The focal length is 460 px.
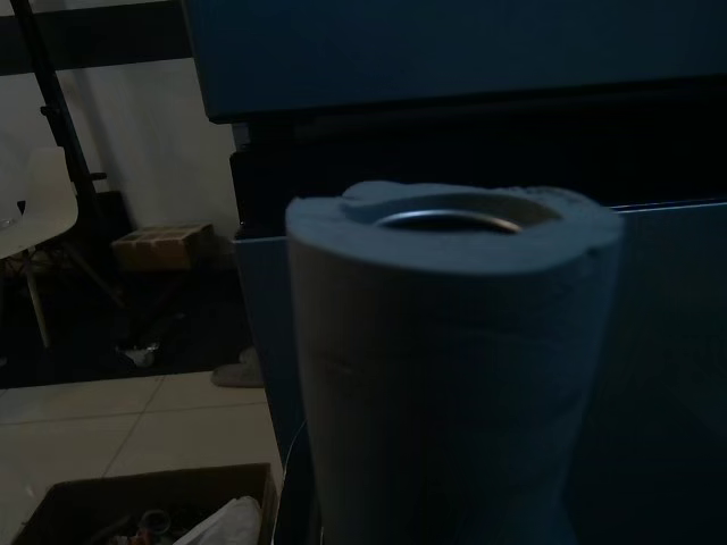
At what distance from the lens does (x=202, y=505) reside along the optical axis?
915mm

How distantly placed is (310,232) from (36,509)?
1.073 metres

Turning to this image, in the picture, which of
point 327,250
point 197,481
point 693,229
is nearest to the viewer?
point 327,250

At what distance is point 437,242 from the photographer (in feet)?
0.234

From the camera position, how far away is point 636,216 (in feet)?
0.666

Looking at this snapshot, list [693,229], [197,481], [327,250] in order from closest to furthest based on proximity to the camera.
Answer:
[327,250] → [693,229] → [197,481]

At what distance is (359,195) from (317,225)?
0.018 meters

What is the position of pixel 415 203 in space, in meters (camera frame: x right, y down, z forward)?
(0.009, -0.010, 0.078)

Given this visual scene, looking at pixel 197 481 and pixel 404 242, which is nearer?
pixel 404 242

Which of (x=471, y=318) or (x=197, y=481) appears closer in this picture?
(x=471, y=318)

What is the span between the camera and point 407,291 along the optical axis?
0.071m

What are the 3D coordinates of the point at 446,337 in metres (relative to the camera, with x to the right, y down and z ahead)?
(0.018, 0.016, 0.100)

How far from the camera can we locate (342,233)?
6.5 centimetres

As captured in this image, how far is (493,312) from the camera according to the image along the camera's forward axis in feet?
0.266

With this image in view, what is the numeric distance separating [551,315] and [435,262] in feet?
0.105

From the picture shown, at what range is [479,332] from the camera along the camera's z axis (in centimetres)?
8.2

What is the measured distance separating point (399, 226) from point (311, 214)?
1.5 cm

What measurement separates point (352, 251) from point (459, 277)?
0.021 m

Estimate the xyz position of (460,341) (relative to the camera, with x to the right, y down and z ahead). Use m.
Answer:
(0.020, 0.015, 0.093)

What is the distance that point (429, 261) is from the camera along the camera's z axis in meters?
0.071

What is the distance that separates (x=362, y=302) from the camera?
0.245 ft

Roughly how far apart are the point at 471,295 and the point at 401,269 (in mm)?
18
